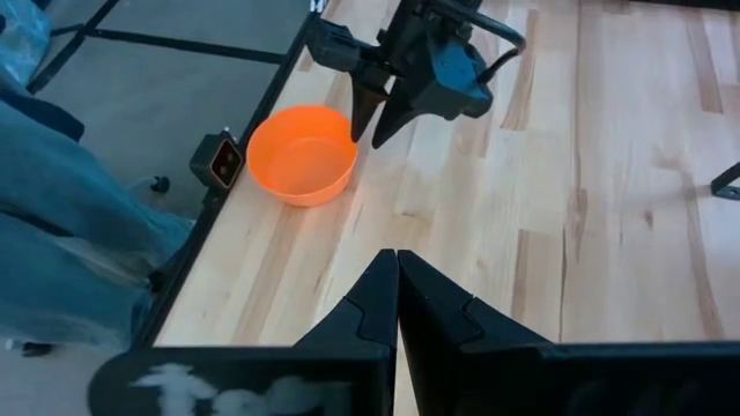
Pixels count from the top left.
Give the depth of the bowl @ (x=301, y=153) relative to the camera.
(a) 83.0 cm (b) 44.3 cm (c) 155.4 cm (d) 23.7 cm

b

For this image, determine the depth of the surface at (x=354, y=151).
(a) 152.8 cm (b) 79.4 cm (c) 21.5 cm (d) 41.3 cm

d

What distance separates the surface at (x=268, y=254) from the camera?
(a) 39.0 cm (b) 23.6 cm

a

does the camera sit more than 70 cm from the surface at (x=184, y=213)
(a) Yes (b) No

a

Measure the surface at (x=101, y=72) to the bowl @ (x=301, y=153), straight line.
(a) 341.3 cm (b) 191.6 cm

b

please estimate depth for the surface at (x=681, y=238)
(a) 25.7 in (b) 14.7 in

b

